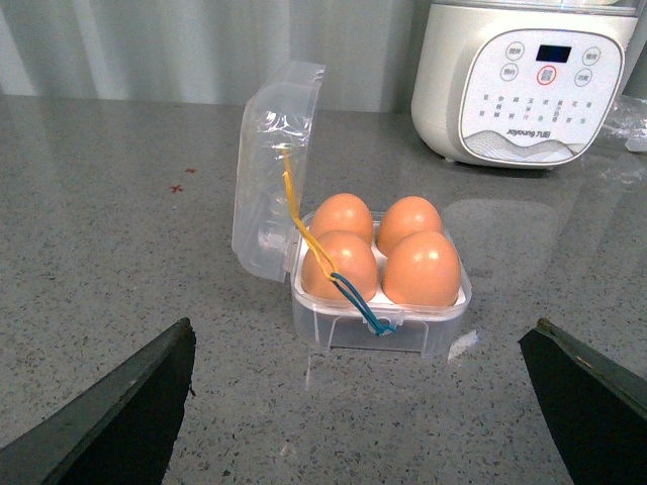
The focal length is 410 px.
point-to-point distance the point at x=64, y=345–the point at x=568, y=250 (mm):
376
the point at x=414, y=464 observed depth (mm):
178
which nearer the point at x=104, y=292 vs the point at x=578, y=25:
point at x=104, y=292
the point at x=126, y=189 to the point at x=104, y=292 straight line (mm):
167
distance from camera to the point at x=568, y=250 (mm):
340
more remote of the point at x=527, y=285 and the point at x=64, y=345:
point at x=527, y=285
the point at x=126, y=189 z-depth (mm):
397
